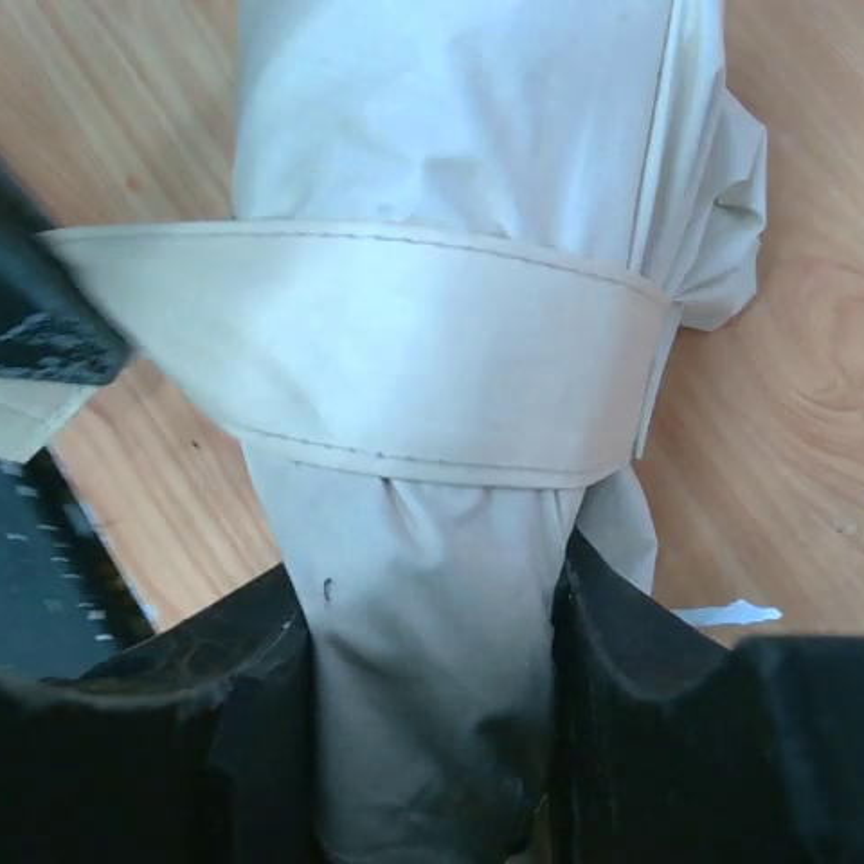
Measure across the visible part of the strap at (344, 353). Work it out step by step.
Physical span ~ 3.0 cm
Edges: (329, 466), (363, 226)
Apparent span = sqrt((363 - 329)**2 + (466 - 226)**2) = 242 px
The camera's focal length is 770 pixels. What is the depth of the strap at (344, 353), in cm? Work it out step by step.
Depth = focal length * physical span / apparent span = 770 * 3.0 / 242 = 9.5 cm
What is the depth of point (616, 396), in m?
0.111
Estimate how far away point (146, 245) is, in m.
0.112
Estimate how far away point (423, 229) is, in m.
0.094
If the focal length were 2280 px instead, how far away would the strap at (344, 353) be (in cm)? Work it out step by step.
Depth = focal length * physical span / apparent span = 2280 * 3.0 / 242 = 28.3 cm
